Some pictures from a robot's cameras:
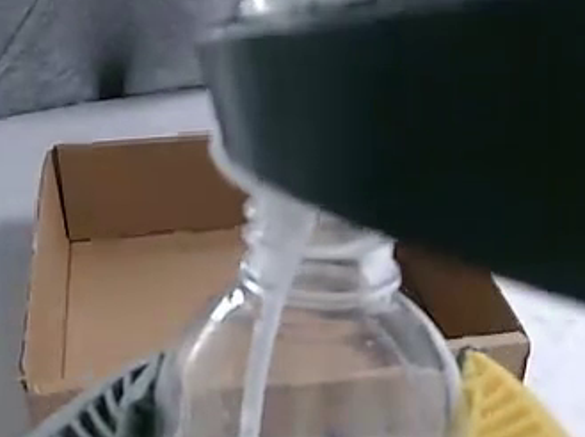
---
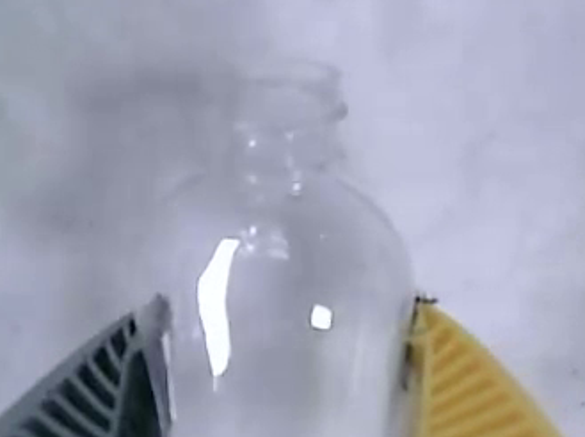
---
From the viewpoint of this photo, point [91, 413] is 4.0 inches away.
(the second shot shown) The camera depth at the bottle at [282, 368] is 5.1 inches.
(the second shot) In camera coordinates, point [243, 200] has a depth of 4.9 inches.
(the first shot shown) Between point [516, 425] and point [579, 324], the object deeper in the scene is point [579, 324].
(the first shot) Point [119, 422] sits 4.0 inches from the camera.
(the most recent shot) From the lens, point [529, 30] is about 4.9 inches away.
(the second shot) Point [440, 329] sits 4.8 inches from the camera.
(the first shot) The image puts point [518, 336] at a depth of 11.9 inches.
